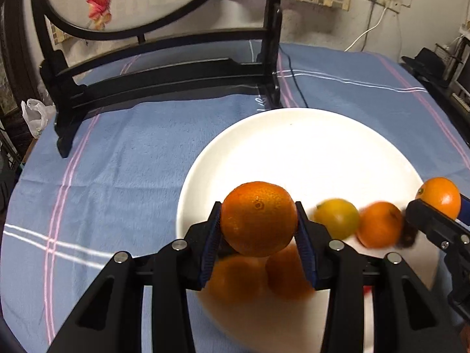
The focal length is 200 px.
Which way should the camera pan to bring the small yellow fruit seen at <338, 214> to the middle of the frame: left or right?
Right
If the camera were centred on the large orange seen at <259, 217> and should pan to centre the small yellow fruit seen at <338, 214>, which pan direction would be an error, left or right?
Left
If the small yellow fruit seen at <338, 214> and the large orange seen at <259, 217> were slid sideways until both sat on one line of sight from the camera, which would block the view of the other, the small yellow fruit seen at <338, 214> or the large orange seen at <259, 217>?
The large orange
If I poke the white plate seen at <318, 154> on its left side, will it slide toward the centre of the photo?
No
